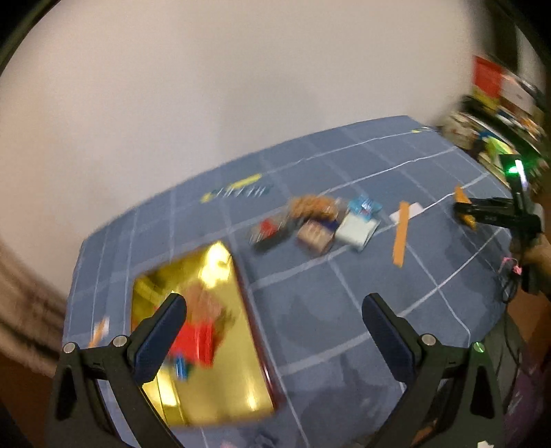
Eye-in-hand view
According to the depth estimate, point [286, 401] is 188 mm from the camera.
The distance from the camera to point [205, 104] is 402 mm.
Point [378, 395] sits 166 mm from the camera.
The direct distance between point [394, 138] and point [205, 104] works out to 489 mm.
